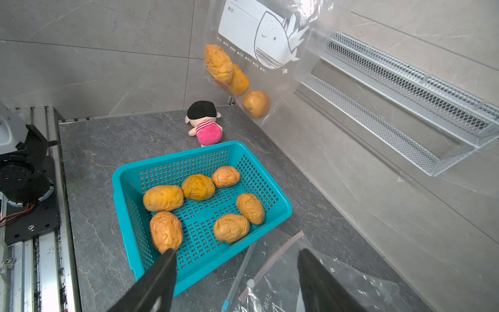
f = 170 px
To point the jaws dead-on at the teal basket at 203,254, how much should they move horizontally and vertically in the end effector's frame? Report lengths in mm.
It's 87 millimetres left and 280 millimetres down in the gripper's frame.

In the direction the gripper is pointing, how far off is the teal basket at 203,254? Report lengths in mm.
Close to 203 millimetres.

